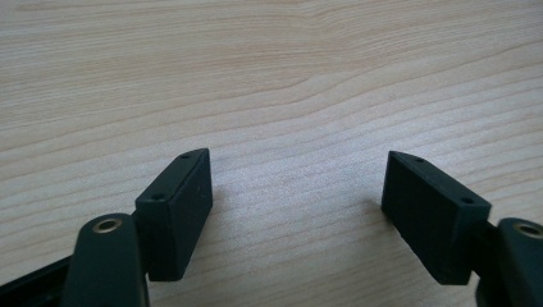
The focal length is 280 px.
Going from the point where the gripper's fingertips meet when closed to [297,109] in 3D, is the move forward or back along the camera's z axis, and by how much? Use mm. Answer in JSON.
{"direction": "forward", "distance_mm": 18}

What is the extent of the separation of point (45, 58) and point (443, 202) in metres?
0.189

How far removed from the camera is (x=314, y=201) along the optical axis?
11.0cm

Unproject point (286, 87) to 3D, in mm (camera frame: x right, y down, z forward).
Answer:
(7, -33, 138)

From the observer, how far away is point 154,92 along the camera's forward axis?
0.442 feet

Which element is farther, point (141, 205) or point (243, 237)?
point (243, 237)

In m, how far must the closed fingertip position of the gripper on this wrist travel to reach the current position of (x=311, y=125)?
0.026

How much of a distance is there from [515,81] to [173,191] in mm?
175

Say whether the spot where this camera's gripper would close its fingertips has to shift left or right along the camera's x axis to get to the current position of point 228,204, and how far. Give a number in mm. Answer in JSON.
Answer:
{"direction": "left", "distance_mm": 26}

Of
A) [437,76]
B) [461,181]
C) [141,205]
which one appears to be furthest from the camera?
[437,76]

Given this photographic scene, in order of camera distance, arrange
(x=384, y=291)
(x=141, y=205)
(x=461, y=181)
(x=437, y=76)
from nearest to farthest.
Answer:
(x=141, y=205), (x=384, y=291), (x=461, y=181), (x=437, y=76)

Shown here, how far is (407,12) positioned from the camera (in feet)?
0.554

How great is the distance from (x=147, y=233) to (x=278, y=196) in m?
0.055

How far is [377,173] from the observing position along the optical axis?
0.116m

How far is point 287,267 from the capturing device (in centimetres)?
9.8

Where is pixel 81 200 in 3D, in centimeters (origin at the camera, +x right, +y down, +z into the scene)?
(-7.5, 1.8, 10.8)

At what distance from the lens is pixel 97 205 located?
108 mm

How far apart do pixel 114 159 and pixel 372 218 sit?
0.108 metres

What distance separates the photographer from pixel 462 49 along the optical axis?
15.4 centimetres

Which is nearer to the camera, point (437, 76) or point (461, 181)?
point (461, 181)

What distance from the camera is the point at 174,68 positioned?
14.3 cm

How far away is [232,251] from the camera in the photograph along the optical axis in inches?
3.96

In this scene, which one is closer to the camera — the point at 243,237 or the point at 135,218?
the point at 135,218

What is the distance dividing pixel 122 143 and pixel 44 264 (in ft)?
0.169

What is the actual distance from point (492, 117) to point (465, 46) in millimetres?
49

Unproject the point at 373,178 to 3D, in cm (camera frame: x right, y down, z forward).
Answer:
(4.2, 1.0, 11.5)

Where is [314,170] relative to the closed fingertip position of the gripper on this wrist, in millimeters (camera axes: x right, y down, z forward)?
(8, 0, 3)
